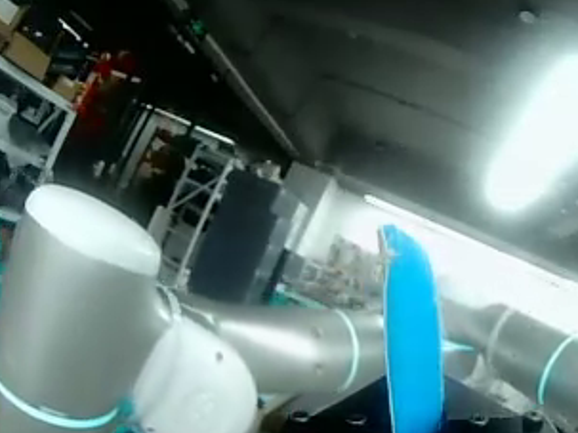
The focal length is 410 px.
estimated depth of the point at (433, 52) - 2915 mm
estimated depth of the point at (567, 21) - 1855 mm
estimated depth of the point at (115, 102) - 2724 mm
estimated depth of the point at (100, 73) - 2328 mm
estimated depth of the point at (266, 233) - 1868 mm
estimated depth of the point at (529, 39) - 2210 mm
